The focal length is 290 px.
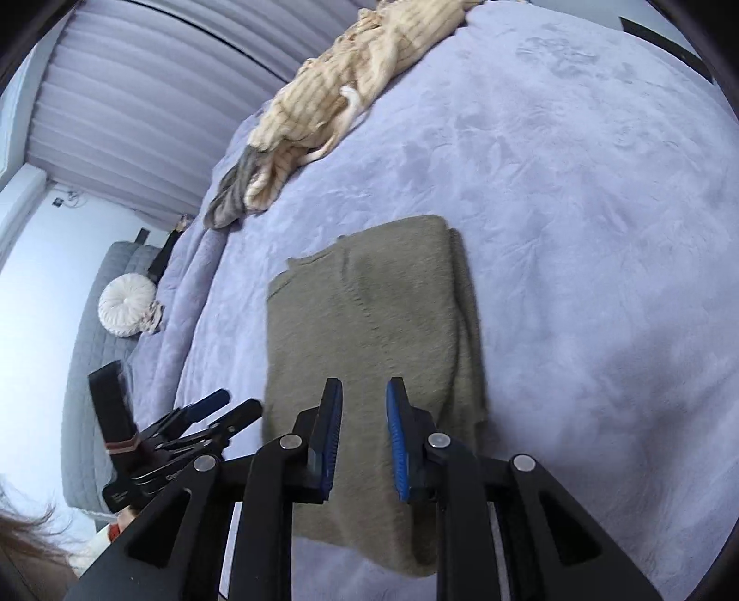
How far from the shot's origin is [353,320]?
23.8 cm

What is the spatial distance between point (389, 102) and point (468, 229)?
11.94 inches

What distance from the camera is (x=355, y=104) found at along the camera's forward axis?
14.36 inches

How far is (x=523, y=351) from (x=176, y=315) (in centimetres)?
78.5

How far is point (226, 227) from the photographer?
2.289ft

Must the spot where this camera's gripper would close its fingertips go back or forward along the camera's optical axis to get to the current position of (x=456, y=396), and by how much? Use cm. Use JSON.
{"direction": "forward", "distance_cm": 4.4}

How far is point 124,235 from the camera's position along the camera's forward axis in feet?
5.159

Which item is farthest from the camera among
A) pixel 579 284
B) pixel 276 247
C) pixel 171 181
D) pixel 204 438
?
pixel 171 181

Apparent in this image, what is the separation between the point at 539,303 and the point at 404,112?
31.5 centimetres

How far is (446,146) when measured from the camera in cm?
24.6

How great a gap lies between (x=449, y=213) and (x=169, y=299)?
1243mm

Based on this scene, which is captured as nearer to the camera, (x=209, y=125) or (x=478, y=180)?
(x=478, y=180)

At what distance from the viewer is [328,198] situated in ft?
1.165

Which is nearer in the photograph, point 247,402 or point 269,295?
point 247,402

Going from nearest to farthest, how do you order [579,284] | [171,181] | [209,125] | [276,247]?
1. [579,284]
2. [276,247]
3. [209,125]
4. [171,181]

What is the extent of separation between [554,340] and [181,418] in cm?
30.1

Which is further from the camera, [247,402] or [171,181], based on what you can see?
[171,181]

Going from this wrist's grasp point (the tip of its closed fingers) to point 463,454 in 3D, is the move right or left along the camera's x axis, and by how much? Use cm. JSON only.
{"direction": "right", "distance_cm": 2.8}

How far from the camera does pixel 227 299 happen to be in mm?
525

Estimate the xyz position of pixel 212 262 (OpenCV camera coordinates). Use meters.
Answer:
(-0.402, -0.141, 0.683)

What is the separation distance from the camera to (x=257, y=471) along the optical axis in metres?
0.064

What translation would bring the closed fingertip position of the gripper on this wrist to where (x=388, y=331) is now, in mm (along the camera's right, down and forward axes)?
(19, -24, 86)

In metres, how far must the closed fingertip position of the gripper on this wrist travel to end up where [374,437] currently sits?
0.081

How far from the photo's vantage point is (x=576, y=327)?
136mm

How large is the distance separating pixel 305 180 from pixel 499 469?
0.469 metres

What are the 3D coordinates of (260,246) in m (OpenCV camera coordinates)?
(-0.183, -0.124, 0.478)

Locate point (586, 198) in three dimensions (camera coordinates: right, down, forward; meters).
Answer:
(0.158, -0.082, 0.140)
